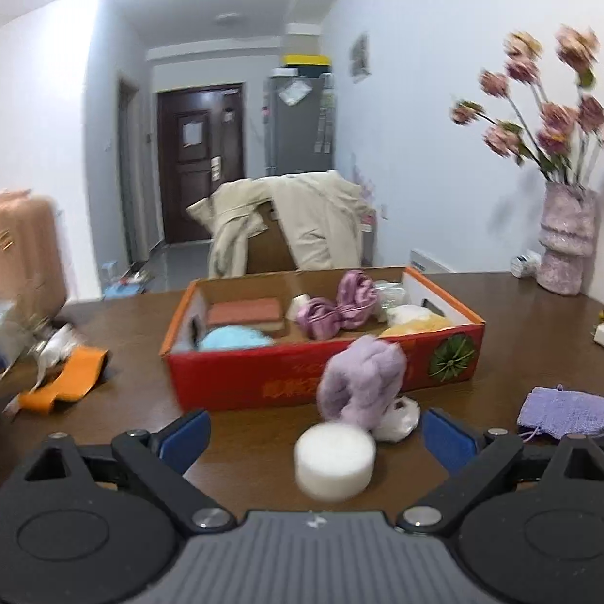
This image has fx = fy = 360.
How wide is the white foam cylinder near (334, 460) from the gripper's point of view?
Maybe 6.1 cm.
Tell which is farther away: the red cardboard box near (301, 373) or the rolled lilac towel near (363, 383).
Probably the red cardboard box.
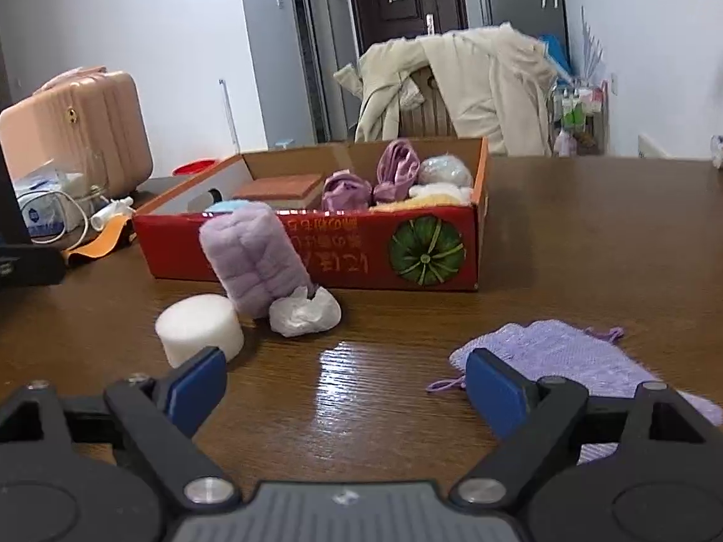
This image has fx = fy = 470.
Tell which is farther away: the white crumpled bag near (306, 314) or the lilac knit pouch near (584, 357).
Probably the white crumpled bag.
